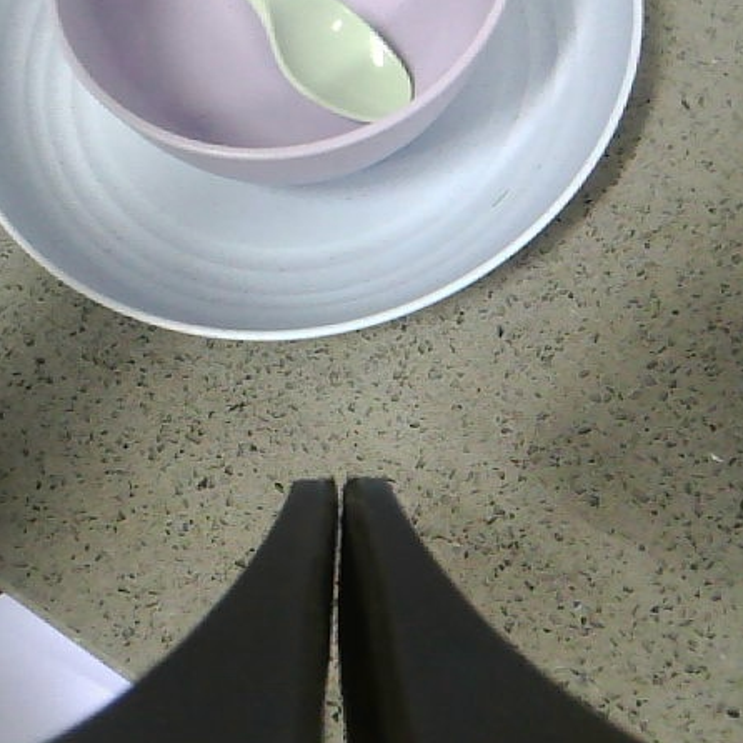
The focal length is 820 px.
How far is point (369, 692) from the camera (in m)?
0.077
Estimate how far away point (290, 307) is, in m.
0.238
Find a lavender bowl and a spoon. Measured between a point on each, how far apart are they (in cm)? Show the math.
Lavender bowl: pixel (167, 47), depth ≈ 26.7 cm
Spoon: pixel (330, 52), depth ≈ 27.7 cm
Difference in the image plane ≈ 5.3 cm
Depth difference = 27.7 - 26.7 = 1.0 cm
Total distance = sqrt(difference in the image plane^2 + depth difference^2) = sqrt(5.3^2 + 1.0^2) = 5.4 cm
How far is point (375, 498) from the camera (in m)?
0.108
